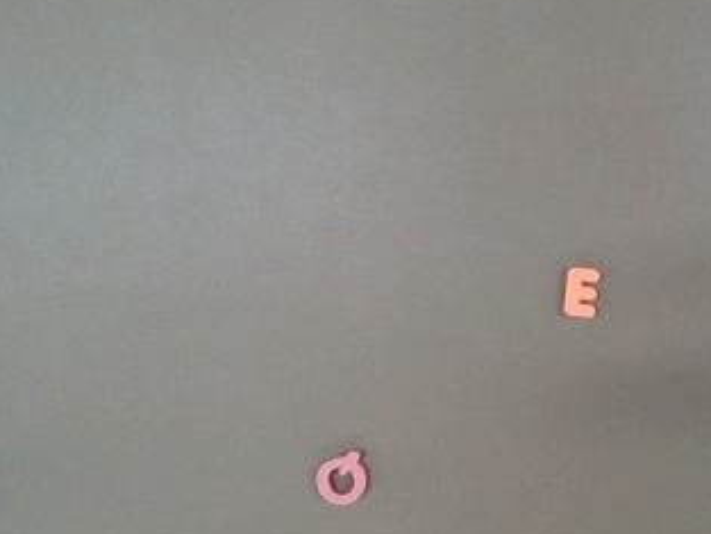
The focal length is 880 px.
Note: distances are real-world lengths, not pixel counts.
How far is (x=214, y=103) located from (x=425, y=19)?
0.147m

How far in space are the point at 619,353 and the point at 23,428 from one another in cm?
40.0

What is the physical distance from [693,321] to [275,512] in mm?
308

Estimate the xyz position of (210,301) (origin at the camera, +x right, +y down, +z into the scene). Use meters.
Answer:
(-0.093, 0.022, 0.604)

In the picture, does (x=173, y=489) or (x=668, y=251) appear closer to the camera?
(x=668, y=251)

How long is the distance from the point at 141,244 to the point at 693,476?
397mm

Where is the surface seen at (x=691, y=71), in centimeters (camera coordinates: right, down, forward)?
(21.6, -12.7, 54.2)

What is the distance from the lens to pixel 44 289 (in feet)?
2.033

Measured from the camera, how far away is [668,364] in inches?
22.04

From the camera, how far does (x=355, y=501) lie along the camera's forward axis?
59.4 cm

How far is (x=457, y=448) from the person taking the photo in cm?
58.6

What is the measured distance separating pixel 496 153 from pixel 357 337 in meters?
0.151

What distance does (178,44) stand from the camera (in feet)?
1.942

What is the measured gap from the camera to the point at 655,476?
22.33 inches

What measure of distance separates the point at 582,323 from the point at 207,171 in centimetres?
26.4

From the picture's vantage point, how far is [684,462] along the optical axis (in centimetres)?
56.3

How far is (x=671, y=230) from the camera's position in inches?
21.74

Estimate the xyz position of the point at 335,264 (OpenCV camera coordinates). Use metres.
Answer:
(-0.012, -0.002, 0.589)

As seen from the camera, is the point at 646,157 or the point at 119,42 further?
the point at 119,42

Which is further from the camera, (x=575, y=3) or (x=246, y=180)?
(x=246, y=180)

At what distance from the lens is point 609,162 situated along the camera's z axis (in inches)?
21.85
